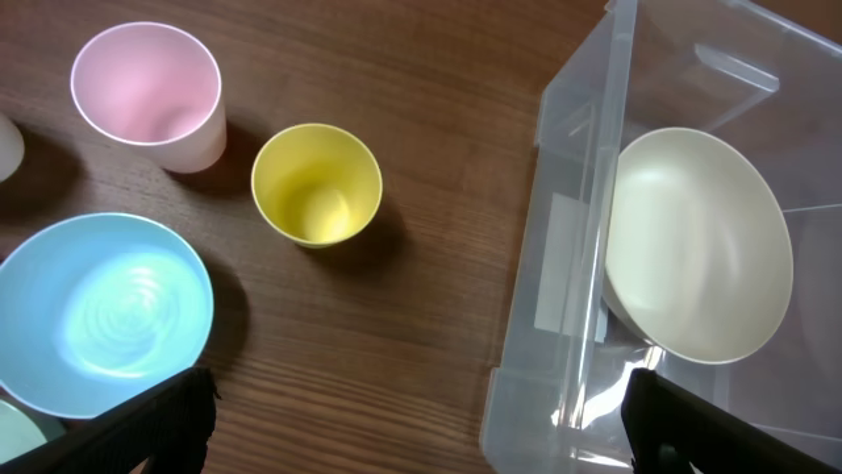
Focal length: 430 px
1. Which side of the image is free of the pink cup at pixel column 145, row 77, right or left?
right
2. Which direction, right or left as seen by the camera, moves the yellow cup at pixel column 317, row 179 horizontally farther from the pink cup at pixel column 145, row 77?
right
